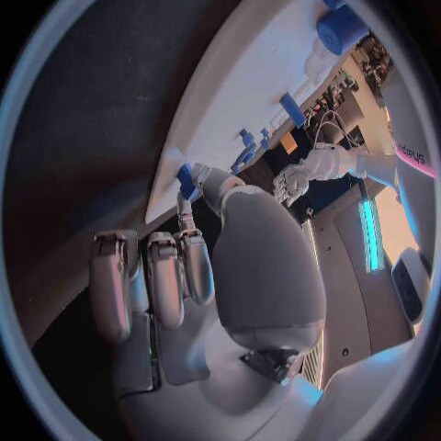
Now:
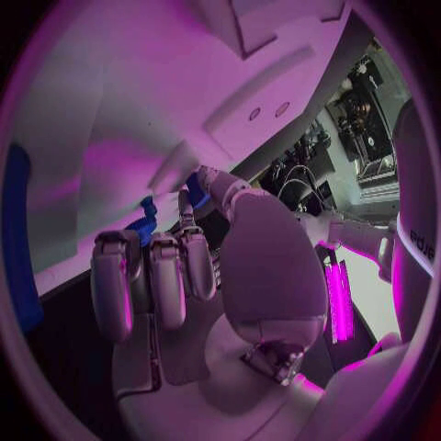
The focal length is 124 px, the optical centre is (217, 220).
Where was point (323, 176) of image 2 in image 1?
[353, 122]
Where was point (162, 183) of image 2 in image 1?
[275, 120]
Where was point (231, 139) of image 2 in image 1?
[298, 101]
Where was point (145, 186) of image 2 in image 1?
[267, 121]
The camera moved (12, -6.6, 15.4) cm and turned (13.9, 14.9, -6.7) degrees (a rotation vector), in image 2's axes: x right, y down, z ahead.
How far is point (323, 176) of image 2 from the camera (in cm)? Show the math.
Match in image 1: (353, 122)
Lens distortion: too large to triangulate
Depth ≈ 101.9 cm
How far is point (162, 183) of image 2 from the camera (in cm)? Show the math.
Match in image 1: (275, 120)
Lens distortion: too large to triangulate
Depth ≈ 10.2 cm
